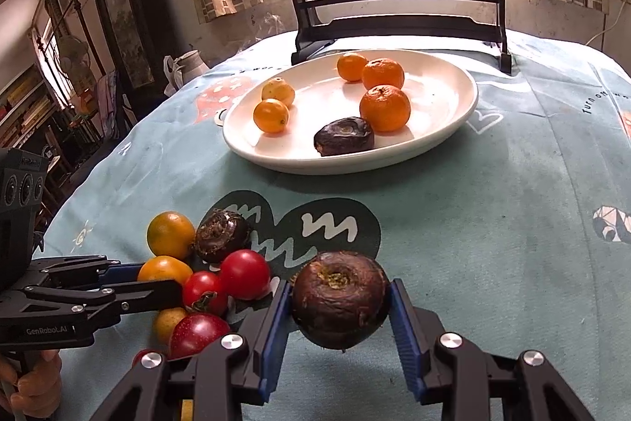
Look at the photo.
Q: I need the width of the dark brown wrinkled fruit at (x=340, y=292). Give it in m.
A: ~0.038 m.
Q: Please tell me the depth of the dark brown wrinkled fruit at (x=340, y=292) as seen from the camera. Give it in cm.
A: ~10.5 cm.
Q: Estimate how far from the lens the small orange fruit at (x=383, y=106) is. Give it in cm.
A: ~21.9 cm.
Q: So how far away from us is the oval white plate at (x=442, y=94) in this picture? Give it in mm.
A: ~268 mm.
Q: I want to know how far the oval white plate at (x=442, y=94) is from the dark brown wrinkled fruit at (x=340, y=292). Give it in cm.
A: ~25.0 cm.
